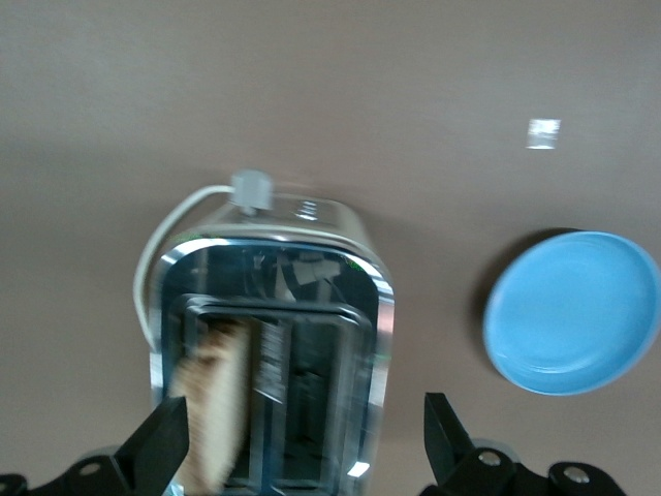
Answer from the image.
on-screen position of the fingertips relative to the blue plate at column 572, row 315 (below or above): below
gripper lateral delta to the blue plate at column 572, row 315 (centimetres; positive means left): -28
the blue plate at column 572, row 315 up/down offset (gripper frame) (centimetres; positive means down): 4
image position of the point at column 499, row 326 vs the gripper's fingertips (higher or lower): higher
